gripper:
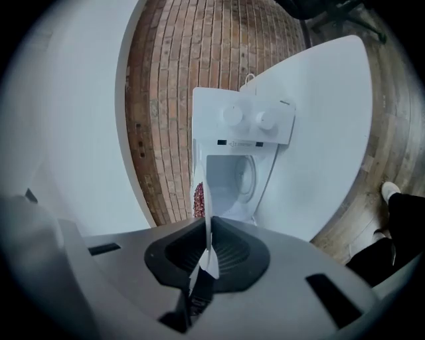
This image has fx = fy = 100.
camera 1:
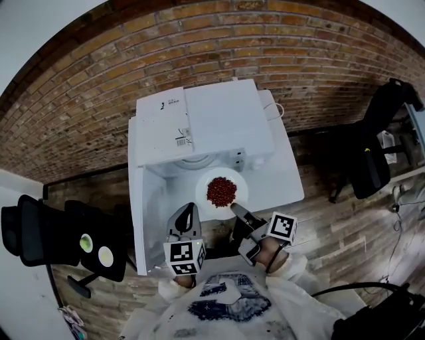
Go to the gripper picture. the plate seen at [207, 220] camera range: 3.8 inches
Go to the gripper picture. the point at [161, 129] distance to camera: 21.5 inches
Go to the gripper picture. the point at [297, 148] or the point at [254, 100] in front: the point at [254, 100]
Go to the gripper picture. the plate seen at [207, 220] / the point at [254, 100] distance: 8.5 inches
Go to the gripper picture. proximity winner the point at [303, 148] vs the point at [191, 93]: the point at [303, 148]
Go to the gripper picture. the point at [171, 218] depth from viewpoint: 35.3 inches
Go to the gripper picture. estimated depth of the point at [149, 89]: 16.9 inches
